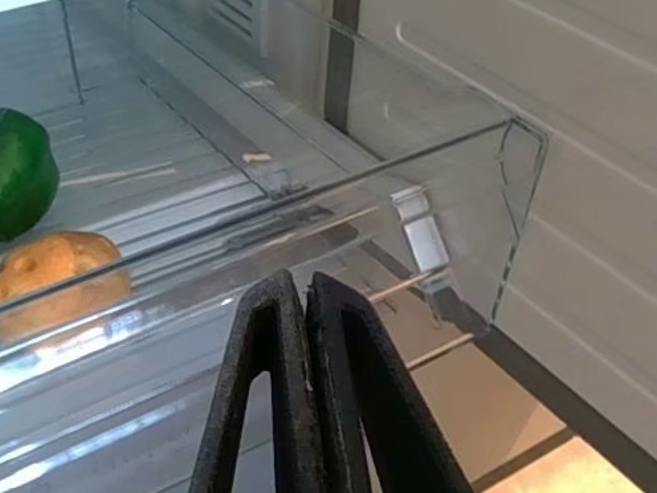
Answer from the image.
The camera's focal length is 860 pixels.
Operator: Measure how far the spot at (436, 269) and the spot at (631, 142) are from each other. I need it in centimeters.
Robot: 17.2 cm
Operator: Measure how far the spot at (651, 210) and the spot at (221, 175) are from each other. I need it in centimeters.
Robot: 33.9 cm
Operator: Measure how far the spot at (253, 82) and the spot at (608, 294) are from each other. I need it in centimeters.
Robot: 32.0 cm
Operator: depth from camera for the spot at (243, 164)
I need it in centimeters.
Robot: 66.7 cm
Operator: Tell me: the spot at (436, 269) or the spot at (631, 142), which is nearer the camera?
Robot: The spot at (631, 142)
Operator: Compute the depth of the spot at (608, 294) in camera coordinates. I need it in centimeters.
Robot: 45.8 cm
